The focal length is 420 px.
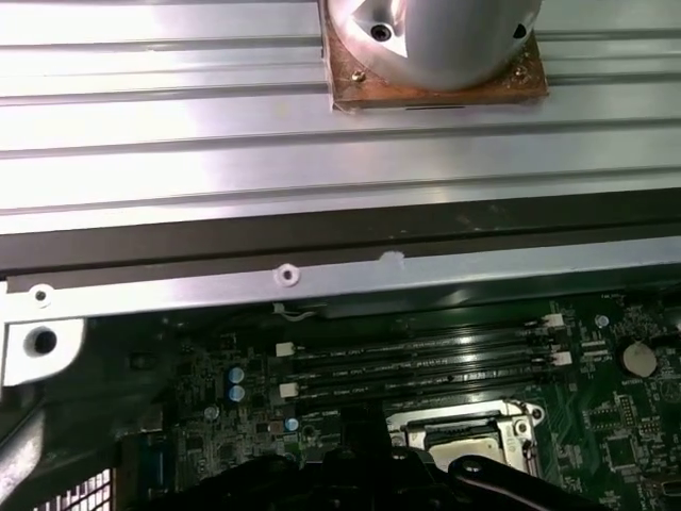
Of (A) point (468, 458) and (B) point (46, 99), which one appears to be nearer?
(A) point (468, 458)

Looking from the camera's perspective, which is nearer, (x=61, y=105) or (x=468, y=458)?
(x=468, y=458)

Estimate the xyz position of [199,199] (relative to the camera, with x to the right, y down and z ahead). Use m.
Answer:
(-0.089, -0.039, 0.270)

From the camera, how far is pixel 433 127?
0.297 metres

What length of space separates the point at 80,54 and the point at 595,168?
0.370m

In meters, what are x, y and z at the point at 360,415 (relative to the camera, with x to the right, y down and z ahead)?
(0.007, 0.051, 0.139)

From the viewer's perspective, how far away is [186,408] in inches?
8.64

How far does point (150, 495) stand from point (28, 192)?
198mm

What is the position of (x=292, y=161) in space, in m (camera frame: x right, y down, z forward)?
(-0.031, -0.066, 0.283)

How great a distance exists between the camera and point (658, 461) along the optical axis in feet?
0.765

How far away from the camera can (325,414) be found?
0.224 meters

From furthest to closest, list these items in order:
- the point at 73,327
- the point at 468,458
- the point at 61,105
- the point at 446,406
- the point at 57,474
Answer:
1. the point at 61,105
2. the point at 446,406
3. the point at 57,474
4. the point at 468,458
5. the point at 73,327

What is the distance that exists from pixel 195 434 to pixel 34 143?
213 mm

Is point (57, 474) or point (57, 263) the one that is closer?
point (57, 263)

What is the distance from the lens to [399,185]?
0.284 m

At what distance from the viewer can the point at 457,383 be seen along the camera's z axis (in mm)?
232

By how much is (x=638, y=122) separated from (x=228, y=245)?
34.7cm

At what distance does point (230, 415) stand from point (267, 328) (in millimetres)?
49

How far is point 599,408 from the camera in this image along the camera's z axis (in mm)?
237

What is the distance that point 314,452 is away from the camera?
0.219 metres

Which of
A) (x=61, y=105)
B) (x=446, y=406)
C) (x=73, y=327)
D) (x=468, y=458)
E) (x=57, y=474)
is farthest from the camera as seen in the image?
(x=61, y=105)

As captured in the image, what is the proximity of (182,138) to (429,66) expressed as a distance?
169 millimetres

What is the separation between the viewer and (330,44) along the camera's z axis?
0.295 meters
